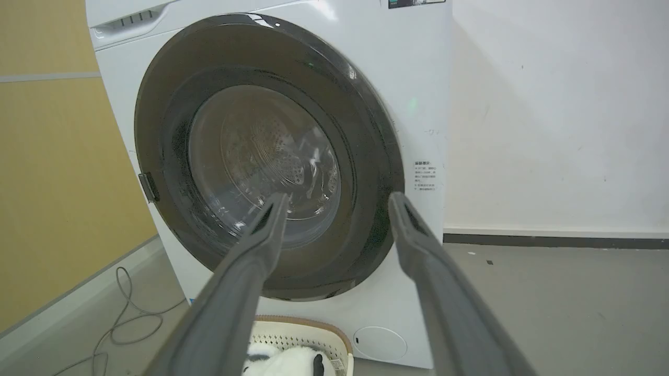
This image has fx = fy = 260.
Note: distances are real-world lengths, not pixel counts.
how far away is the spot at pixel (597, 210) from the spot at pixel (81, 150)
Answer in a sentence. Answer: I get 173.0 cm.
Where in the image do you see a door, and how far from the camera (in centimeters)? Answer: (266, 162), 48.6 cm
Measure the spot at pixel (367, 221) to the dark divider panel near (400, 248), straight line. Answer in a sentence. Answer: I can't answer that: there isn't a dark divider panel in the photo.
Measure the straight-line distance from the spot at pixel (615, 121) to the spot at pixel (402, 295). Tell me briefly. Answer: Around 79.1 cm, point to point.
